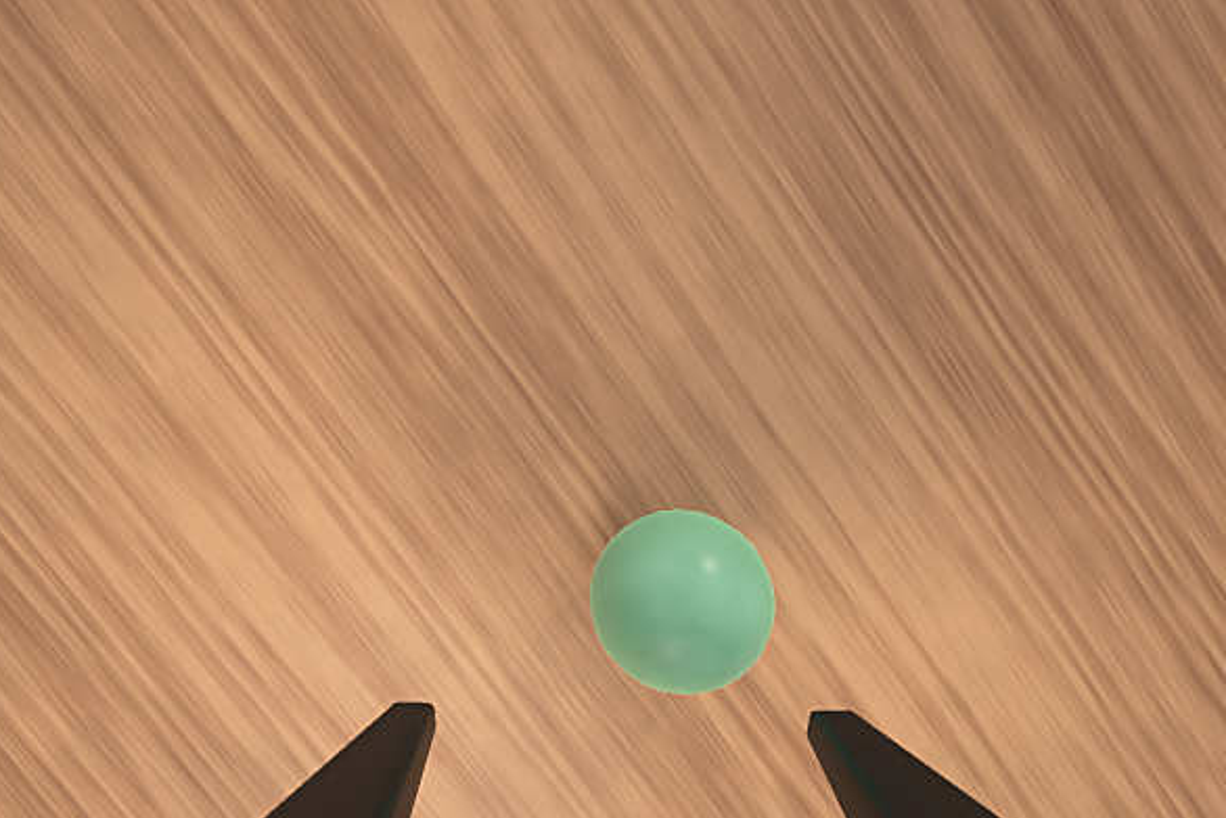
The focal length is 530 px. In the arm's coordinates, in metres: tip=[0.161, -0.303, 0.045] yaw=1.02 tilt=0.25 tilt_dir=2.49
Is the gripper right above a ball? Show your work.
Ball: pixel (683, 601)
Spot straight below the gripper: (601, 636)
Error right in the picture ≈ 0.013 m
Error up in the picture ≈ 0.024 m
Picture right, in the arm's axes = (cos(yaw), sin(yaw)) = (cos(1.02), sin(1.02)) = (0.523, 0.852)
Picture up, in the arm's axes = (-sin(yaw), cos(yaw)) = (-0.852, 0.523)
Move = error right × picture right + error up × picture up = 0.013 × (0.523, 0.852) + 0.024 × (-0.852, 0.523) = (-0.014, 0.024) m
New position = tip + move = (0.161, -0.303) + (-0.014, 0.024) = (0.147, -0.279) m
Length of the move = √((-0.014)² + 0.024²) = 0.028 m
Lined up (within 0.02 m)? 0.028 ≥ 0.02, so no
